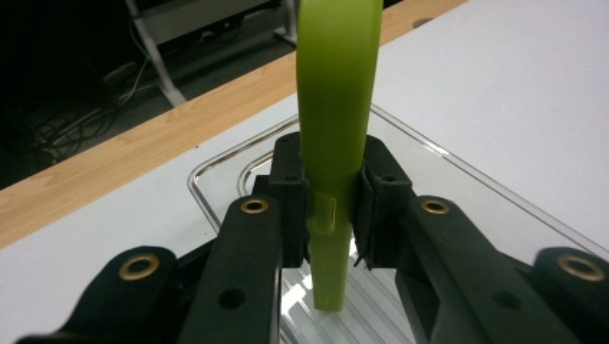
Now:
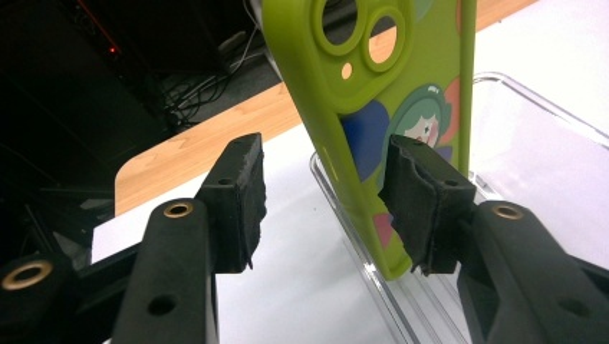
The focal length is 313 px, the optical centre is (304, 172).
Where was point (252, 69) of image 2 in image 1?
[144, 101]
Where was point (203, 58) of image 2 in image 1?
[84, 89]
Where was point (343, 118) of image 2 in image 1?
moved
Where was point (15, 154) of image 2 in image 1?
out of view
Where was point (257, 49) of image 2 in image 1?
[149, 81]
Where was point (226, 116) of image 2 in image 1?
[106, 147]
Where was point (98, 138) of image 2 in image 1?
out of view
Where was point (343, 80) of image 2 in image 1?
moved
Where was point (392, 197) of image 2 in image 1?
on the gripper
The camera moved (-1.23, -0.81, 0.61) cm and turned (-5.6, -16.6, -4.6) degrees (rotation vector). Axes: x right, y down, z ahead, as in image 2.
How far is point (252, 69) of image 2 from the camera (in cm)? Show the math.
Same point in image 1: (144, 101)
Lens distortion: small
With the camera's turn undone = (144, 101) rotated by (5.6, 16.6, 4.6) degrees = (250, 68)
Parallax in x = 250 − 252 = -2 px, too small to triangulate
Depth by eye ≈ 165.8 cm
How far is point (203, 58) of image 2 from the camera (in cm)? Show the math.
Same point in image 1: (84, 89)
Lens distortion: small
With the camera's turn undone = (84, 89) rotated by (5.6, 16.6, 4.6) degrees = (202, 57)
Parallax in x = 202 − 203 = -1 px, too small to triangulate
Depth by eye ≈ 145.2 cm
